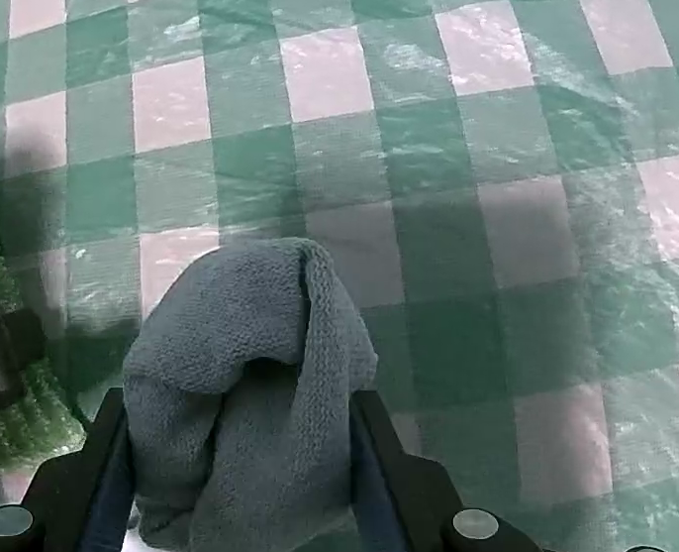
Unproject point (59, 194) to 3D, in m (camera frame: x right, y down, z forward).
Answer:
(-0.107, -0.031, 0.216)

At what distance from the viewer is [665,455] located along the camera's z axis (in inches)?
6.73

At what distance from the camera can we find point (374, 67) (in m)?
0.21

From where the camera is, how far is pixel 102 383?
0.649 ft

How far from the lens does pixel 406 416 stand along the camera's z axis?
7.34 inches

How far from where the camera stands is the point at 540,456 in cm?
17.7

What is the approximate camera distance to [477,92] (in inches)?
8.17

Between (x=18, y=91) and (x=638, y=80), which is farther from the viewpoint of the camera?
(x=18, y=91)

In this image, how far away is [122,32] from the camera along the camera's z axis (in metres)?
0.23

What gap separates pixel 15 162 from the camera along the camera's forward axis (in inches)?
8.68

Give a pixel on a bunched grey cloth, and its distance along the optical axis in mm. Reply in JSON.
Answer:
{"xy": [256, 389], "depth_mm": 112}

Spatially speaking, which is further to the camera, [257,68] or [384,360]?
[257,68]

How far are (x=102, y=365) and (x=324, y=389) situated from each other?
121mm

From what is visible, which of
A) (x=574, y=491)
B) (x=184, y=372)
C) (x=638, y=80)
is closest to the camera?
(x=184, y=372)

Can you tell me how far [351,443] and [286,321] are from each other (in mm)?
26

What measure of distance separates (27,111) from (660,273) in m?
0.25

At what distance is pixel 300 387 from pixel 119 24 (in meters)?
0.19

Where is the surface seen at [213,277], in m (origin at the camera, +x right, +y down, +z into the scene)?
(-0.023, 0.000, 0.112)
